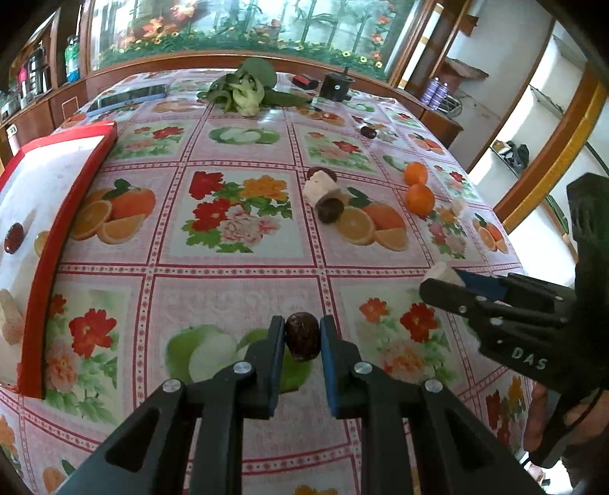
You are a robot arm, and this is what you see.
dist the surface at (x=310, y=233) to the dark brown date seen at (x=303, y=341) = 101 millimetres
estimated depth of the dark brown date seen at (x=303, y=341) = 107 millimetres
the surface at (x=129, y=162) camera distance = 183 millimetres
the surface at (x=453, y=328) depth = 172 millimetres
